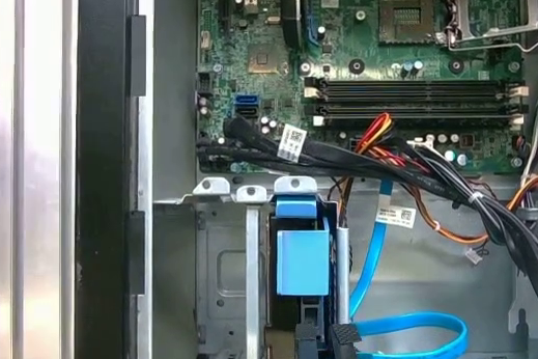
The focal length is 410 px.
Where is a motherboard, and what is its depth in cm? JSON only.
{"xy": [331, 29], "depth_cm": 31.2}
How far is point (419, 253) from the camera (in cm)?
32.1
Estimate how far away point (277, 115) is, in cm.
30.9
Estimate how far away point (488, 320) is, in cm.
31.8
